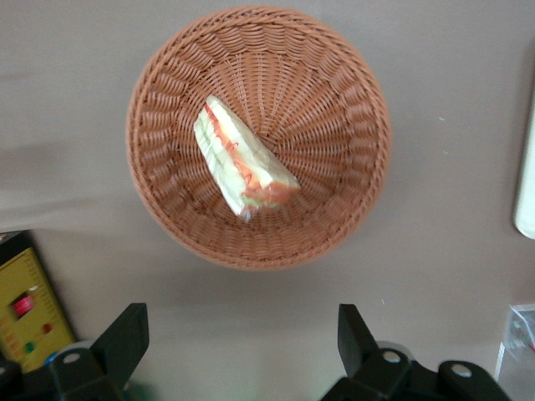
sandwich position in the image: 243,163
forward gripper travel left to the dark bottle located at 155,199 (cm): not visible
basket (x, y): 351,83
